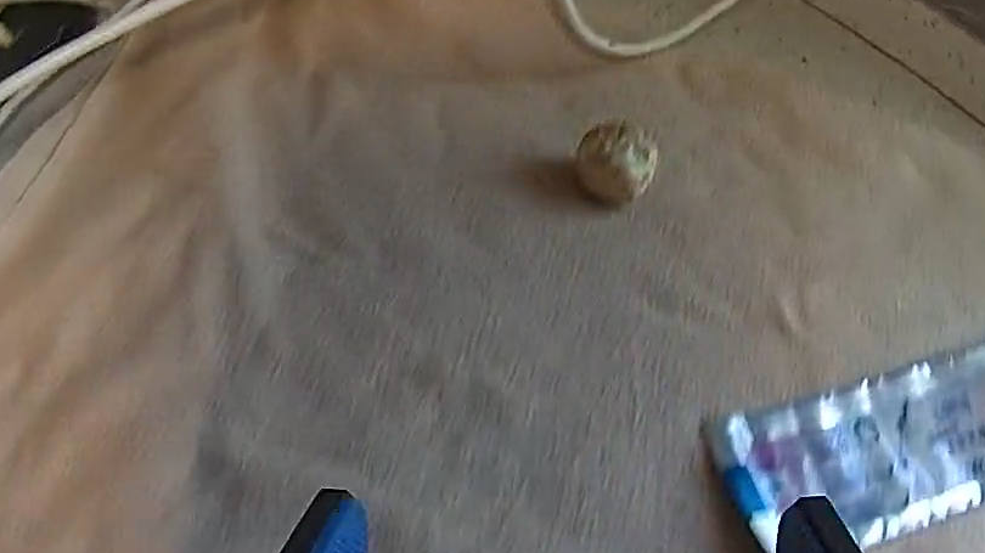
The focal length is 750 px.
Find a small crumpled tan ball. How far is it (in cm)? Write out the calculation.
Location: (619, 161)
Opposite edges: (596, 200), (634, 123)
Apparent size = √((634 − 596)² + (200 − 123)²) = 86 px
True size ≈ 3.3 cm
Distance from the camera = focal length × true size / apparent size = 750 × 3.3 / 86 = 28.8 cm
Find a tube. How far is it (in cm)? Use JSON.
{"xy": [899, 453], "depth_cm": 24.6}
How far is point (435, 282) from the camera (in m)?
0.251
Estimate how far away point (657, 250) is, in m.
0.281
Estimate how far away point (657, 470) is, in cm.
22.7
